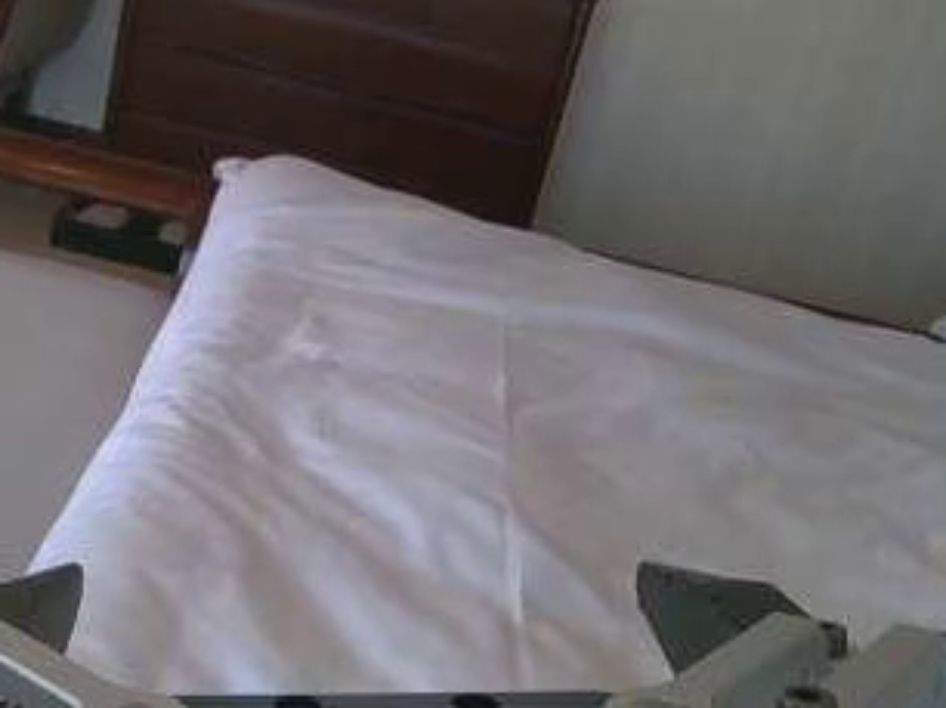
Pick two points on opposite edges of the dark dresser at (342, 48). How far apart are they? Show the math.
Actual size ≈ 114.3 cm
Opposite edges: (124, 10), (568, 88)
Size in the image = √((568 − 124)² + (88 − 10)²) = 451 px
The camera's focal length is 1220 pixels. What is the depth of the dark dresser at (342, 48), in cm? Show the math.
Distance from the camera = focal length × actual size / size in the image = 1220 × 114.3 / 451 = 309.2 cm
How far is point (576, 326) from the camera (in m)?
1.330
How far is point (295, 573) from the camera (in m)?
0.806
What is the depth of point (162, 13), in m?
3.101
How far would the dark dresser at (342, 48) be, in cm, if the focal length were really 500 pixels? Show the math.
Distance from the camera = focal length × actual size / size in the image = 500 × 114.3 / 451 = 126.7 cm
